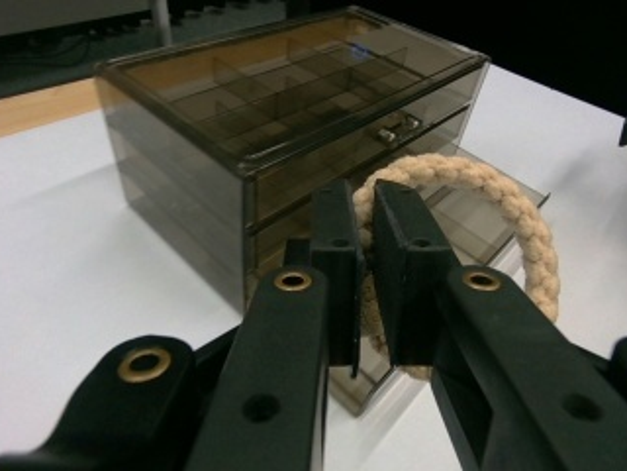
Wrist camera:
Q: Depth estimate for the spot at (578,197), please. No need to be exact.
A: Maybe 38 centimetres.
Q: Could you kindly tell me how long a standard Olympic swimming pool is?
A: 50 metres
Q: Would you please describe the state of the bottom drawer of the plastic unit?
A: The bottom drawer is pulled open.
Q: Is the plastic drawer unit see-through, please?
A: Yes, it is see-through.
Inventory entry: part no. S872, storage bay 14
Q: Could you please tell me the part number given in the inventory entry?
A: The part number is S872.
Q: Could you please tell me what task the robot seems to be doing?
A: The gripper seems to be moving a loop of braided rope at a small drawer unit, perhaps to put it in or take it out.
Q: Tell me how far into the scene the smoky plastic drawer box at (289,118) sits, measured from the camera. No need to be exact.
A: About 28 centimetres from the camera.
